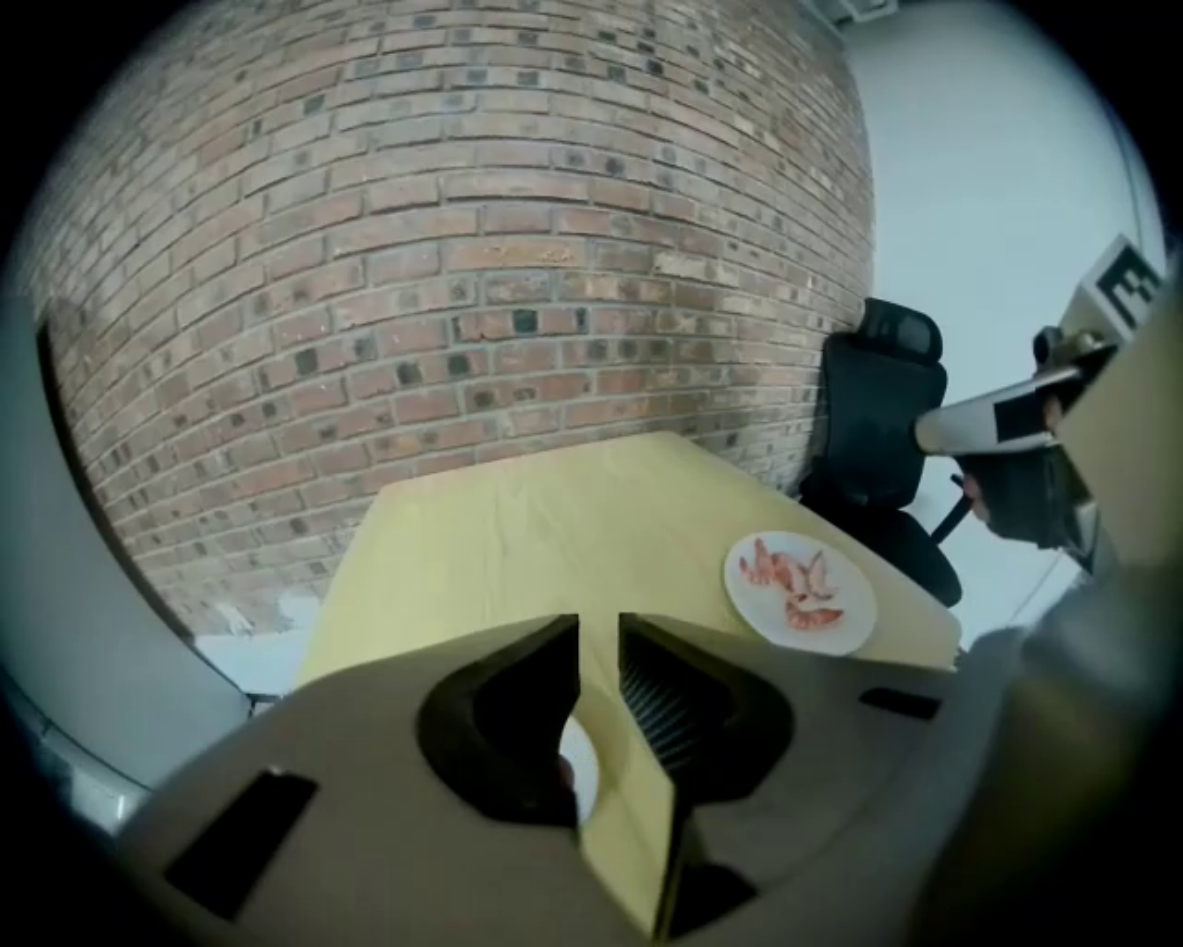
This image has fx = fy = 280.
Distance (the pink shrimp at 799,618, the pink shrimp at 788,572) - 2.2 inches.
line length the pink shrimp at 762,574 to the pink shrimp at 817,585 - 2.3 inches.
